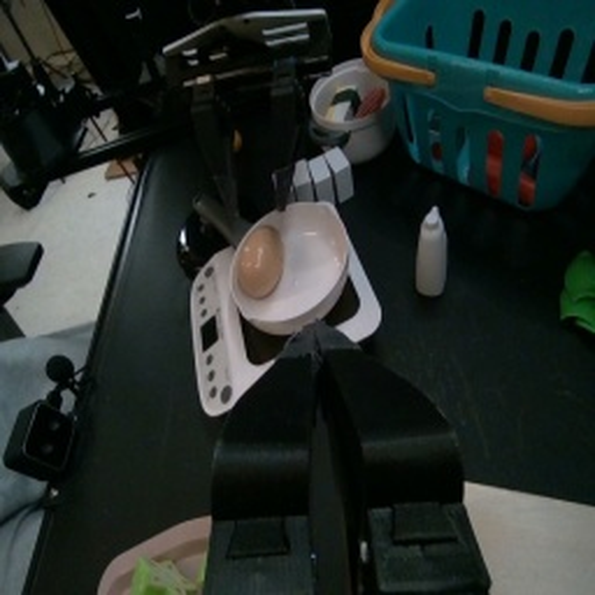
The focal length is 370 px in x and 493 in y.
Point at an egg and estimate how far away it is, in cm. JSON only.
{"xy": [259, 270], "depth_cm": 32.9}
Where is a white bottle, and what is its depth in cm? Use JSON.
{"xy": [433, 247], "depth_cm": 31.7}
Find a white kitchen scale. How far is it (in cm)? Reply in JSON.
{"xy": [226, 363], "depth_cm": 33.1}
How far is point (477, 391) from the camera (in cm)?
29.6
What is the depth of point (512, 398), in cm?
28.7
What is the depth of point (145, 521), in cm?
30.6
